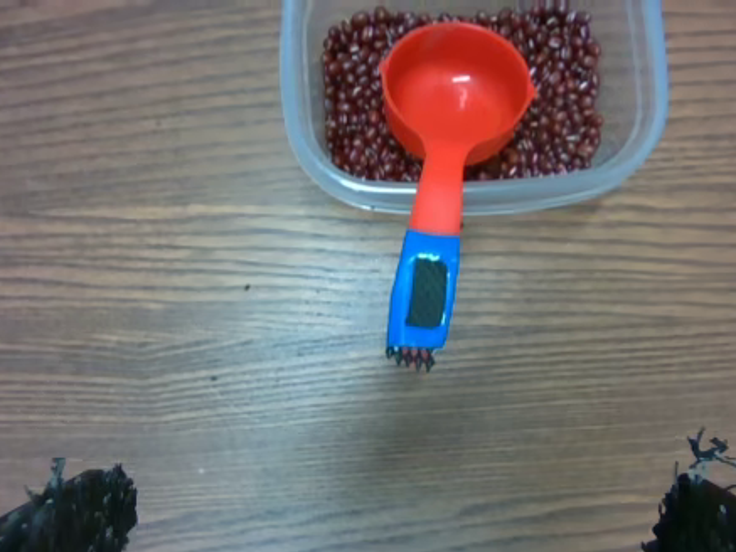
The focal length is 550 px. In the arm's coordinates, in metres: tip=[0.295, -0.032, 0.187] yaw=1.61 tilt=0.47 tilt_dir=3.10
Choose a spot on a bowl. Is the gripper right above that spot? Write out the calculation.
Bowl: at (625, 91)
Where the gripper would land: (387, 379)
Error right in the image ≈ 0.104 m
Error up in the image ≈ 0.134 m
Image right, in the arm's axes = (cos(yaw), sin(yaw)) = (cos(1.61), sin(1.61)) = (-0.039, 0.999)
Image up, in the arm's axes = (-sin(yaw), cos(yaw)) = (-0.999, -0.039)
Move = error right · image right + error up · image up = 0.104 · (-0.039, 0.999) + 0.134 · (-0.999, -0.039) = (-0.138, 0.099) m
Goal = tip + move = (0.295, -0.032) + (-0.138, 0.099) = (0.157, 0.067) m
Distance to move = √((-0.138)² + 0.099²) = 0.170 m
Lined up (within 0.02 m)? 0.170 ≥ 0.02, so no
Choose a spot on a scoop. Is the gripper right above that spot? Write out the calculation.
Scoop: at (460, 93)
Where the gripper would land: (387, 379)
Error right in the image ≈ 0.034 m
Error up in the image ≈ 0.140 m
Image right, in the arm's axes = (cos(yaw), sin(yaw)) = (cos(1.61), sin(1.61)) = (-0.039, 0.999)
Image up, in the arm's axes = (-sin(yaw), cos(yaw)) = (-0.999, -0.039)
Move = error right · image right + error up · image up = 0.034 · (-0.039, 0.999) + 0.140 · (-0.999, -0.039) = (-0.141, 0.029) m
Goal = tip + move = (0.295, -0.032) + (-0.141, 0.029) = (0.154, -0.003) m
Distance to move = √((-0.141)² + 0.029²) = 0.144 m
Lined up (within 0.02 m)? 0.144 ≥ 0.02, so no
